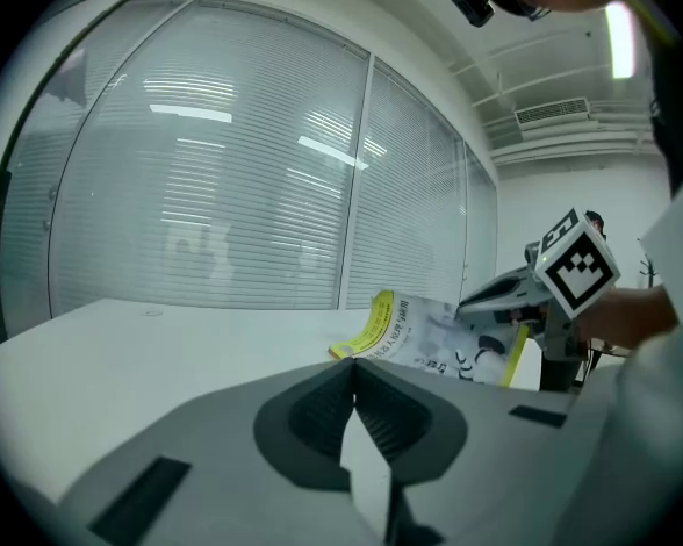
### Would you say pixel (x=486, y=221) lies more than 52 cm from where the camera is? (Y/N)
Y

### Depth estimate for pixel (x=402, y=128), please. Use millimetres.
696

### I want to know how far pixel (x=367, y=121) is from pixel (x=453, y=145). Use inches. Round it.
31

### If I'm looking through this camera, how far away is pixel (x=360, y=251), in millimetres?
658

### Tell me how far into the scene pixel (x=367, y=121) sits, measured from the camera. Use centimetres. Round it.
60

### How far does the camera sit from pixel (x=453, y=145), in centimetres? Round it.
92

